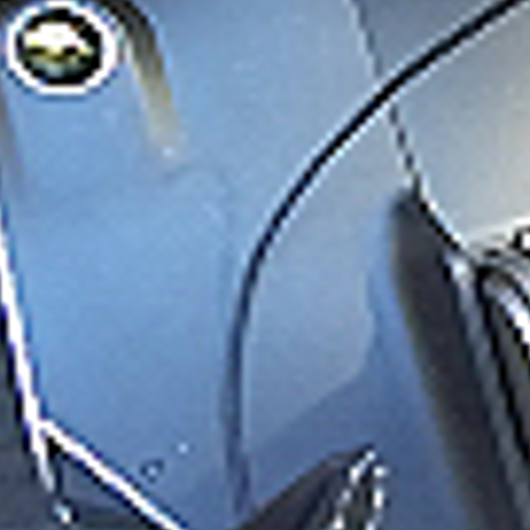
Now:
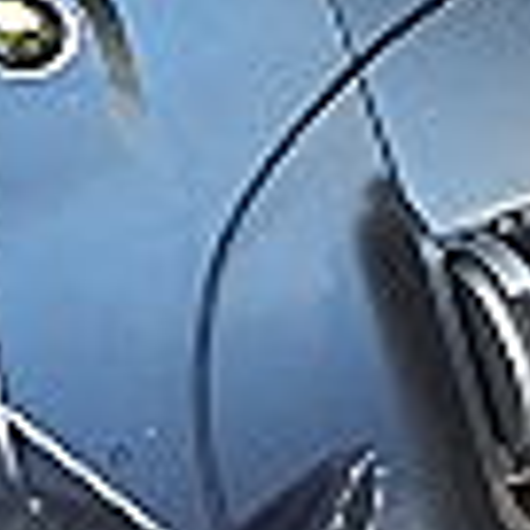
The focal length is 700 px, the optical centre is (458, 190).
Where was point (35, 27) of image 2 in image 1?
moved
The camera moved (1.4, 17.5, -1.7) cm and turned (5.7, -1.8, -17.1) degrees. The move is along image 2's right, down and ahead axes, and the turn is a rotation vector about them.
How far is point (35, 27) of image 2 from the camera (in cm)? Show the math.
Match in image 1: it moved, so can't triangulate
Depth ~ 37.7 cm
